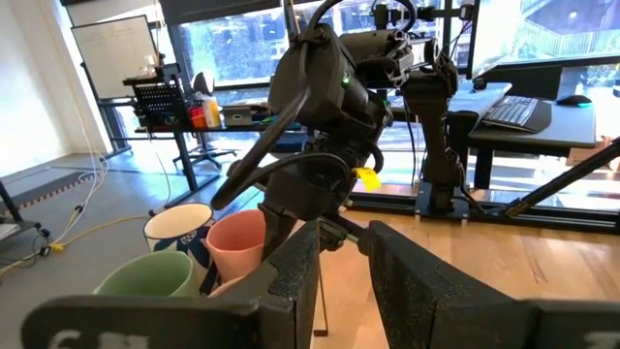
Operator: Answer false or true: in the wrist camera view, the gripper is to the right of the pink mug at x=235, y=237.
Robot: True
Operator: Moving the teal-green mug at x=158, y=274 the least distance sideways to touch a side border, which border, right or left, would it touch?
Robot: Left
